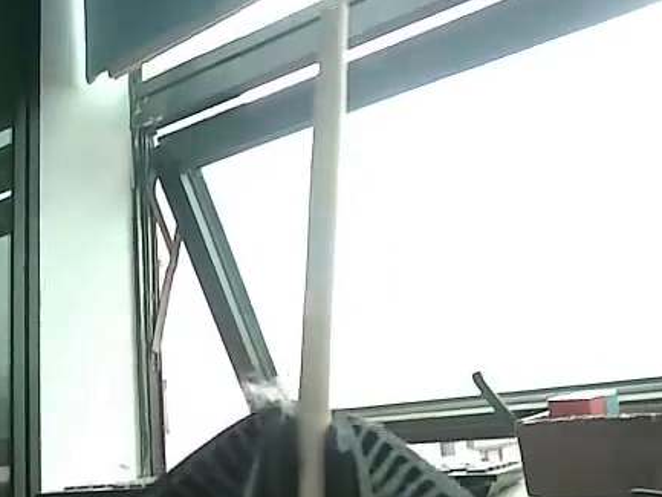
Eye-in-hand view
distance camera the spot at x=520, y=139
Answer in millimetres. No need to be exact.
821 mm

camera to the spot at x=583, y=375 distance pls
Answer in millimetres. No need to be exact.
767 mm

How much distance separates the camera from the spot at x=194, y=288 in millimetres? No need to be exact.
990 mm

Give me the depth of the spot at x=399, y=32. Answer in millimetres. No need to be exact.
881 mm

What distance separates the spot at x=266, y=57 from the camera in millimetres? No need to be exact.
945 mm

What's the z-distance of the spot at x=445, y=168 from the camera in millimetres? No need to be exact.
868 mm

